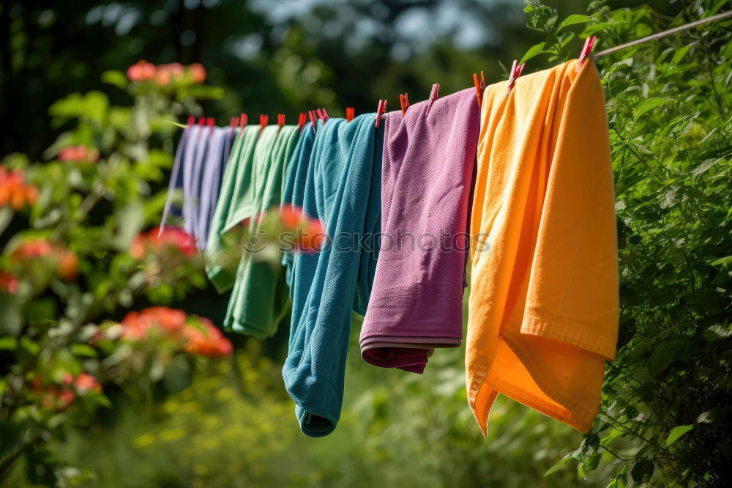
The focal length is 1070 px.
[INFO] 3D distance between the green towel at pixel (253, 270) and the teal towel at pixel (333, 267) (feet): 1.2
[INFO] the teal towel at pixel (333, 267) actual length (feet): 2.3
[INFO] the lavender towel at pixel (422, 231) length (feet): 1.8
[INFO] the lavender towel at pixel (422, 231) to the orange towel at pixel (542, 248) dist (feet): 1.0
